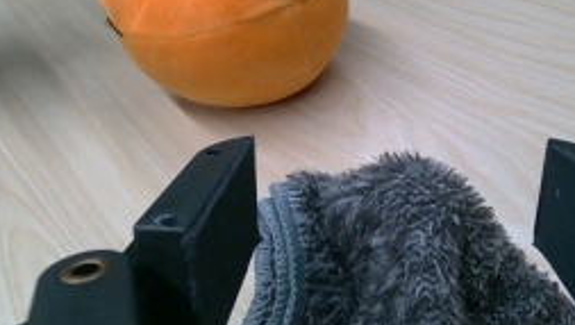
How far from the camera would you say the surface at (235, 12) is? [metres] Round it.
0.23
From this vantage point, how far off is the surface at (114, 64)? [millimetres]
362
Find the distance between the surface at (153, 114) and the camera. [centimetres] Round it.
31
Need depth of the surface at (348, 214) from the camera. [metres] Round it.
0.13
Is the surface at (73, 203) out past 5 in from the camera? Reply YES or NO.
YES.
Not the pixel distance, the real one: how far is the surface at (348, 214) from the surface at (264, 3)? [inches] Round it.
5
